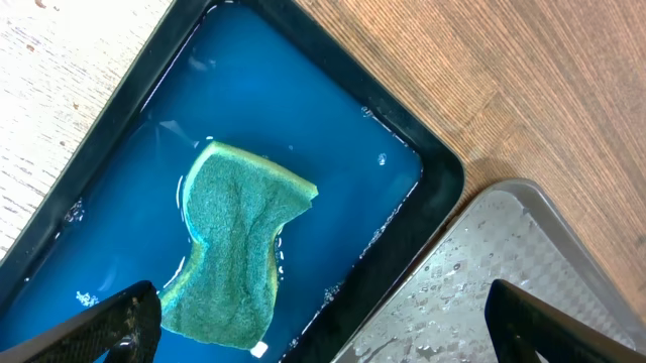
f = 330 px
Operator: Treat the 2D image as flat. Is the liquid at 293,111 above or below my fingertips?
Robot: Above.
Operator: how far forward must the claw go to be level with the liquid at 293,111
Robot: 0.126 meters.
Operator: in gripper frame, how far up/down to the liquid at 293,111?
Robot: Up 0.024 meters.
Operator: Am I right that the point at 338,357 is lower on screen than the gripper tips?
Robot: Yes.
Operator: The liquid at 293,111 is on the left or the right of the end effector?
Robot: Left.
